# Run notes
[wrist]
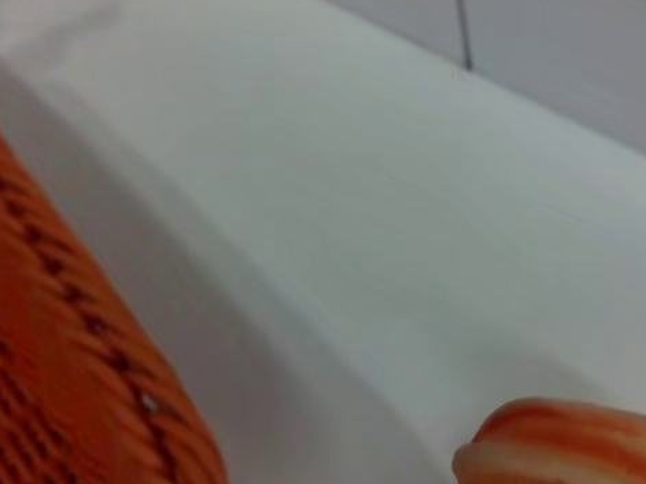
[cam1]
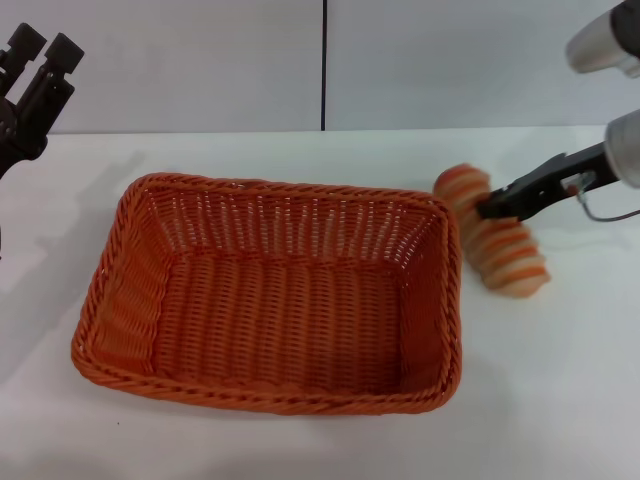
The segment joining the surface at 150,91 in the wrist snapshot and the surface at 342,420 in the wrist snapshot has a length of 17.9 centimetres.
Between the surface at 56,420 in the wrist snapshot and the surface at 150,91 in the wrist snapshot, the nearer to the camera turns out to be the surface at 56,420 in the wrist snapshot.
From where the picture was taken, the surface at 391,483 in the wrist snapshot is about 24.2 centimetres away.
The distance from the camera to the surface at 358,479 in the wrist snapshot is 24.5 centimetres.
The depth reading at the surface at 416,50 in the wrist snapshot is 33.7 centimetres.
